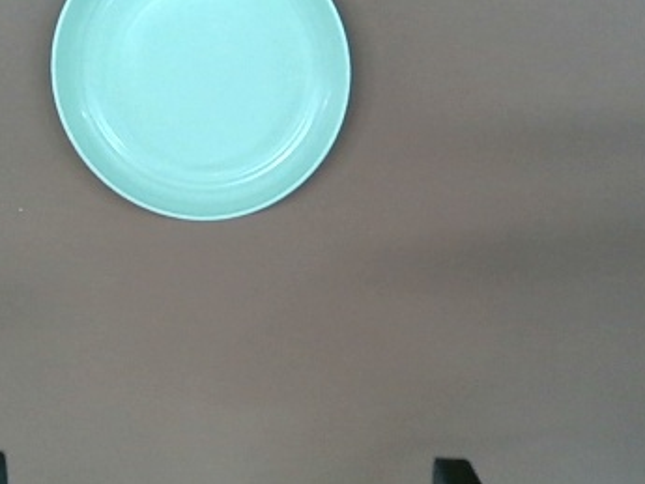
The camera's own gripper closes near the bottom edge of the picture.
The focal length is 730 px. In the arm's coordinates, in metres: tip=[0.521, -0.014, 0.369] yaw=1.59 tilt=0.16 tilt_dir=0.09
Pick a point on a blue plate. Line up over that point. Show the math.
Blue plate: pixel (200, 43)
Spot straight below the gripper: (246, 151)
Offset right in the picture ~ -0.030 m
Offset up in the picture ~ 0.076 m
Picture right, in the arm's axes = (cos(yaw), sin(yaw)) = (cos(1.59), sin(1.59)) = (-0.019, 1.000)
Picture up, in the arm's axes = (-sin(yaw), cos(yaw)) = (-1.000, -0.019)
Move = offset right * picture right + offset up * picture up = -0.030 * (-0.019, 1.000) + 0.076 * (-1.000, -0.019) = (-0.075, -0.031) m
New position = tip + move = (0.521, -0.014) + (-0.075, -0.031) = (0.446, -0.045) m
Distance to move = sqrt((-0.075)**2 + (-0.031)**2) = 0.081 m
Lined up to begin with (within 0.02 m)? 0.081 >= 0.02, so no
